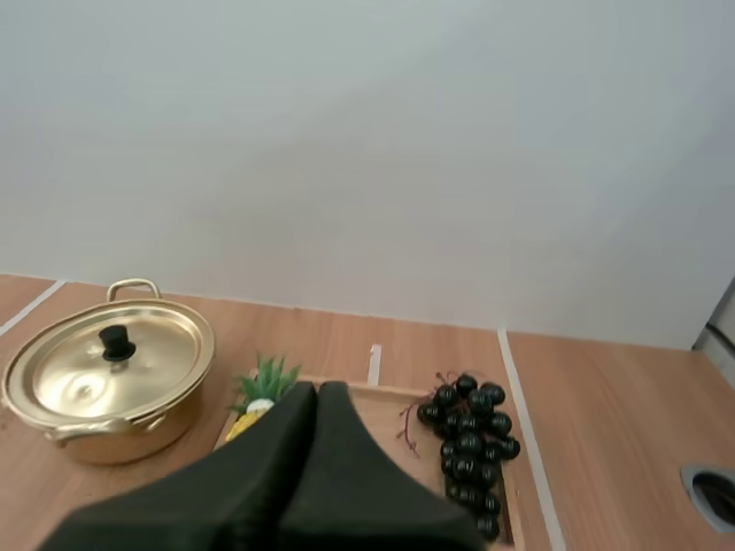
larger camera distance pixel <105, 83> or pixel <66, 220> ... pixel <66, 220>
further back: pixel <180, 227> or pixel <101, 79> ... pixel <180, 227>
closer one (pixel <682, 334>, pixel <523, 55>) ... pixel <523, 55>
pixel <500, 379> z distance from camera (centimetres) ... 52.0
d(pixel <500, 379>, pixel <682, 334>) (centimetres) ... 26.9
